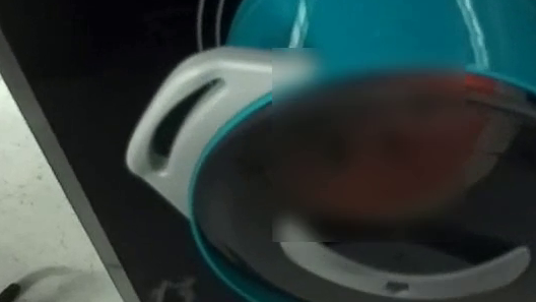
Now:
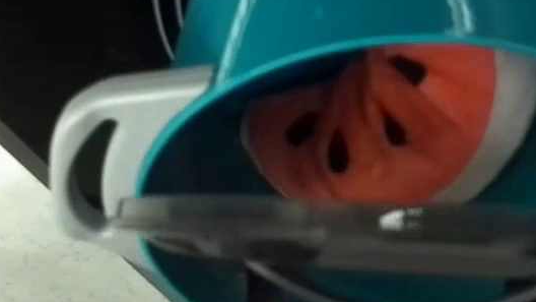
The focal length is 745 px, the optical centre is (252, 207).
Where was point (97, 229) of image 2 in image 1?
[163, 159]
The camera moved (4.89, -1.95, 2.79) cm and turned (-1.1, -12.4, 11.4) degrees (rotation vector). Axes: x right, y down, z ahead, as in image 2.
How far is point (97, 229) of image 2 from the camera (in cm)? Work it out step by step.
Match in image 1: (163, 159)
Lens distortion: small
Without the rotation = (163, 159) rotated by (1.1, 12.4, -11.4) degrees = (315, 147)
Parallax in x = 315 − 97 = 218 px
Pixels from centre = 315 − 252 = 63 px
Depth = (focal length × move right − pixels from centre × move ahead) ÷ parallax = (745 × 4.89 − 63 × 2.79) ÷ 218 = (3643.05 − 175.77) ÷ 218 = 3467.28 ÷ 218 = 15.9 cm
